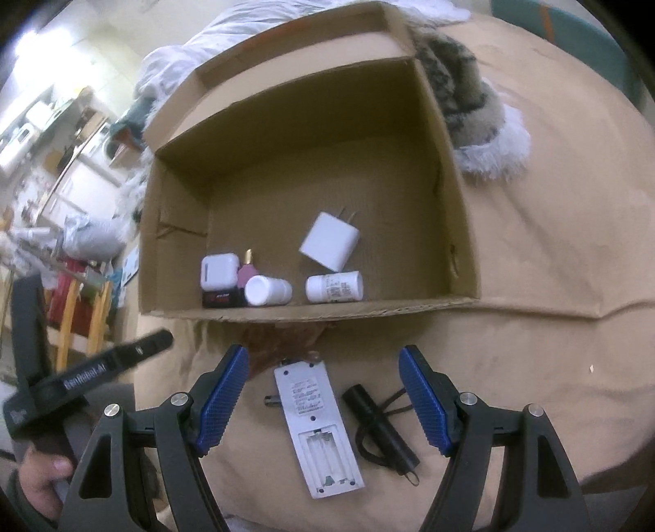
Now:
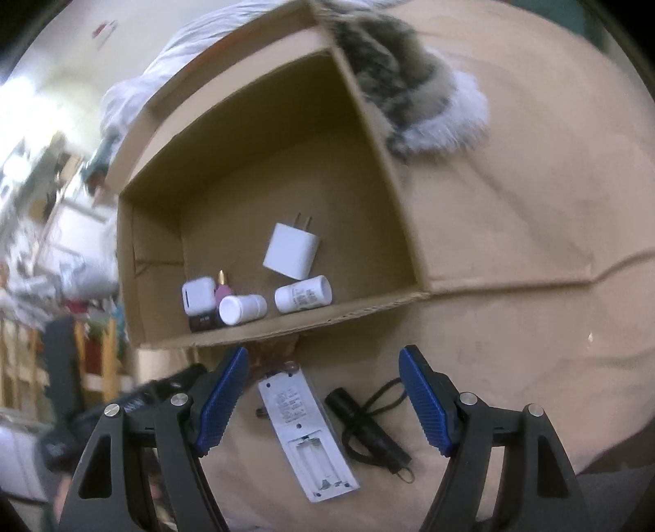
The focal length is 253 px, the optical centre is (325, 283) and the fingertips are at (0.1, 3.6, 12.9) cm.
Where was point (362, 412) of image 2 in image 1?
[379, 411]
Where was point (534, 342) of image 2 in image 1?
[542, 364]
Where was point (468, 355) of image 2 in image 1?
[485, 368]
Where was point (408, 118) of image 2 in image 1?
[458, 139]
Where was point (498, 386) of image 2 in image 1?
[506, 400]
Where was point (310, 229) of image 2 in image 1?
[354, 224]
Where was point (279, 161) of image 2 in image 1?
[330, 154]
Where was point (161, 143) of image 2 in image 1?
[209, 111]
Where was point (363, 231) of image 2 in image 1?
[404, 236]
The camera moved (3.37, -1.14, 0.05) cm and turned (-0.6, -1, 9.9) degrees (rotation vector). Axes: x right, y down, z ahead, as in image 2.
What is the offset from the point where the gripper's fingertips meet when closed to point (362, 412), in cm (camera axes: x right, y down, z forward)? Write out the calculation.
Same point in image 1: (379, 411)
Lens distortion: too large to triangulate
Estimated depth ≈ 18.1 cm
Right of the camera ≈ 2.9 cm
Down from the camera ≈ 10.3 cm
Offset = (right, down, depth) - fingertips = (2.9, 10.3, 18.1) - (0.1, 3.6, 12.9) = (2.8, 6.7, 5.2) cm
Is that point where the fingertips would close? no
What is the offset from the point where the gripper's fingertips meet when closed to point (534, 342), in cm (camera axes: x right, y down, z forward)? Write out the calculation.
Same point in image 1: (542, 364)
Lens distortion: too large to triangulate
Estimated depth ≈ 14.4 cm
Right of the camera ≈ 16.4 cm
Down from the camera ≈ 4.7 cm
Offset = (right, down, depth) - fingertips = (16.4, 4.7, 14.4) - (0.1, 3.6, 12.9) = (16.3, 1.1, 1.5) cm
Is that point where the fingertips would close? no
